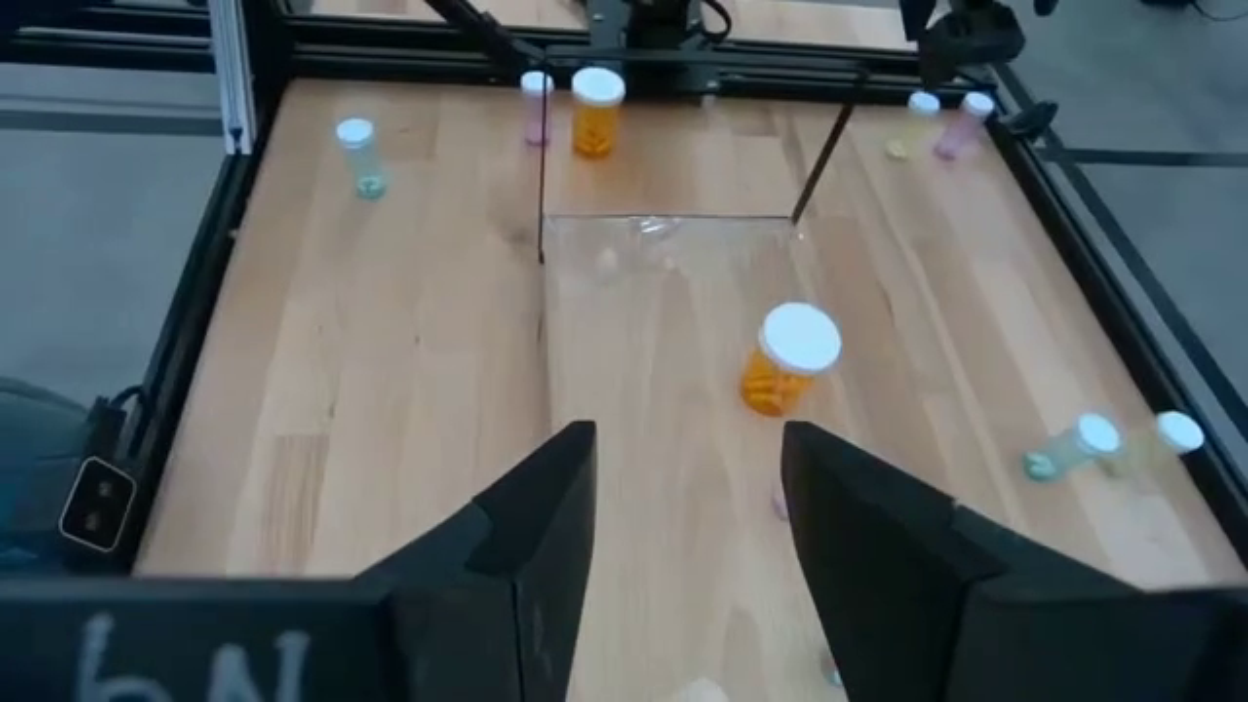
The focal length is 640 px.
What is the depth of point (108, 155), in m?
1.54
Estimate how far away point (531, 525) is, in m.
0.07
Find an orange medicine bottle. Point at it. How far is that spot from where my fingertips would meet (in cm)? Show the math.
Where the fingertips would meet: pixel (684, 456), depth ≈ 10.9 cm
Orange medicine bottle: pixel (794, 351), depth ≈ 35.5 cm
Ahead = object depth - fingertip depth = 35.5 - 10.9 = 24.6 cm
Right of the fingertips ≈ 8.6 cm
Down from the fingertips ≈ -1.6 cm
Total distance = sqrt(ahead^2 + right^2 + down^2) = sqrt(24.6^2 + 8.6^2 + (-1.6)^2) = 26.1 cm
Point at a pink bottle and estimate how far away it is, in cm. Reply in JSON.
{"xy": [960, 135], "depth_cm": 62.1}
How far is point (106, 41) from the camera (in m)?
0.58
